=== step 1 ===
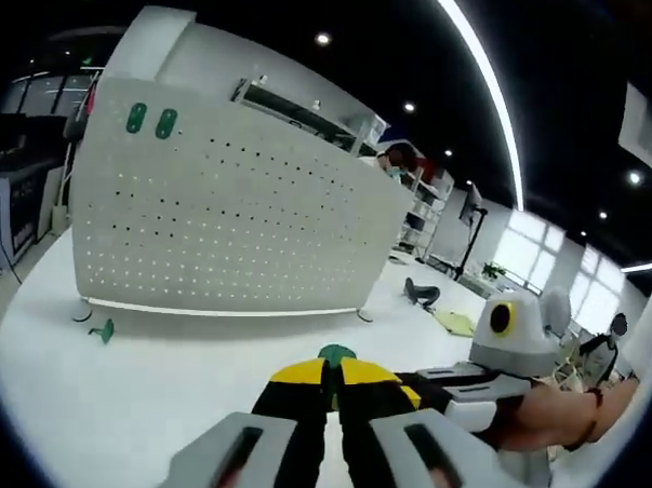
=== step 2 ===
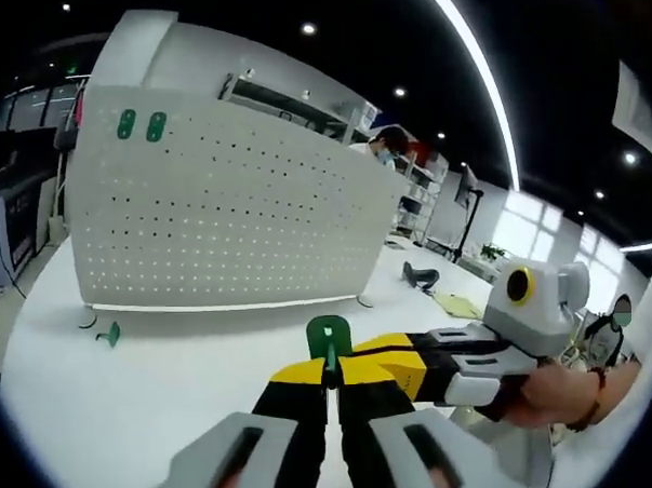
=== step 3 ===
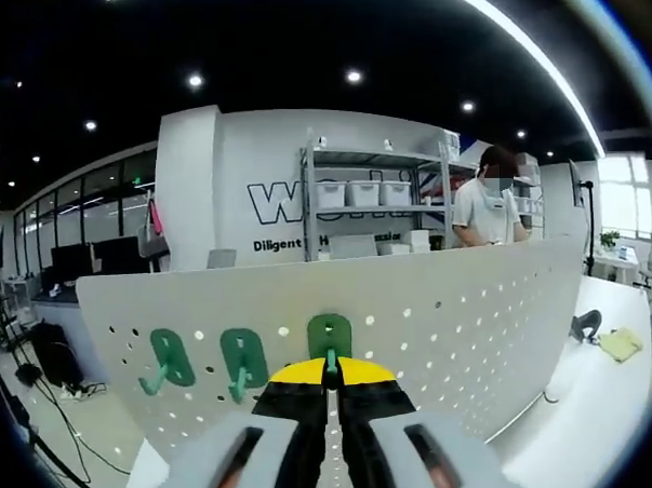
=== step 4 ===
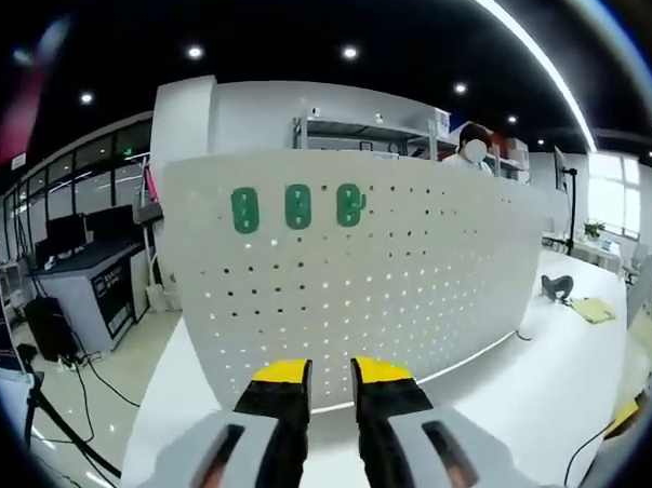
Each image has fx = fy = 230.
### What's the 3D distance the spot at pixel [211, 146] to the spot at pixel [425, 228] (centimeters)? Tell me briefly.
I get 257.0 centimeters.

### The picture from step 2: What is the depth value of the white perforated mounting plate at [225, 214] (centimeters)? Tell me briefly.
Estimated at 34.8 centimeters.

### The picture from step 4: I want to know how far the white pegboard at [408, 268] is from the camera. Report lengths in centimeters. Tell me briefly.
The camera is 26.9 centimeters from the white pegboard at [408, 268].

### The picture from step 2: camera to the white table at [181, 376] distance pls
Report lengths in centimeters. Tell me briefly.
I'd say 23.5 centimeters.

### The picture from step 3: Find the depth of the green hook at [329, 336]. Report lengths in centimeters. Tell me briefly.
Approximately 12.1 centimeters.

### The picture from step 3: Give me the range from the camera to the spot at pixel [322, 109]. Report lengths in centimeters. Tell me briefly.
Its depth is about 250.8 centimeters.

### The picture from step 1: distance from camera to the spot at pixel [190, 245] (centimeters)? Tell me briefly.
Depth: 32.3 centimeters.

